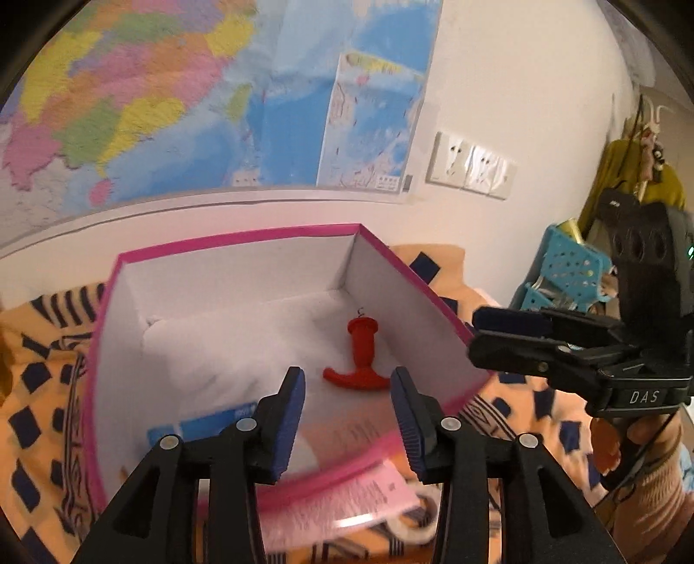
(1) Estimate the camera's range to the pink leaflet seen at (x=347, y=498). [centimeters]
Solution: 16.5
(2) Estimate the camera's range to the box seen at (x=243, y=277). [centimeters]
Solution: 29.9
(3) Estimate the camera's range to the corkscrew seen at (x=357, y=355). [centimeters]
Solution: 29.2
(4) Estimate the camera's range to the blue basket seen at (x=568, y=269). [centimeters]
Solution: 61.6
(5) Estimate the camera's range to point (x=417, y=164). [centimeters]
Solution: 35.2
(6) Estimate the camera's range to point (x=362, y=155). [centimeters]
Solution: 31.2
